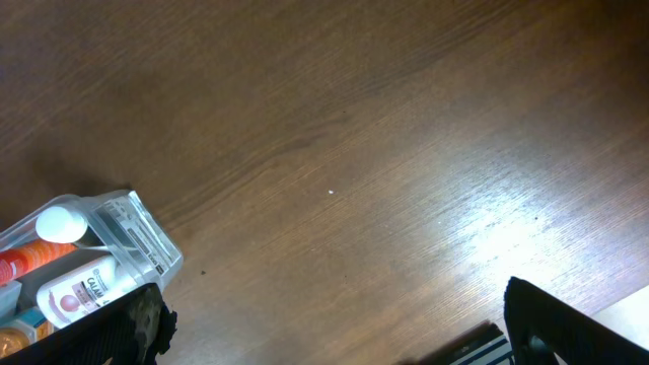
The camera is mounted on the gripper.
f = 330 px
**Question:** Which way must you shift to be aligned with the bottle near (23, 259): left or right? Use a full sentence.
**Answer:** Relative to my fingers, the bottle near (23, 259) is on my left.

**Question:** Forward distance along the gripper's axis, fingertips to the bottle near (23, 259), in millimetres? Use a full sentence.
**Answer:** The axial distance from the jaws to the bottle near (23, 259) is 173 millimetres.

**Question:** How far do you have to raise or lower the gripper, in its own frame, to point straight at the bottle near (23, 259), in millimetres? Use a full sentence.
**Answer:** In the gripper's frame, the vertical correction needed to align with the bottle near (23, 259) is 121 millimetres down.

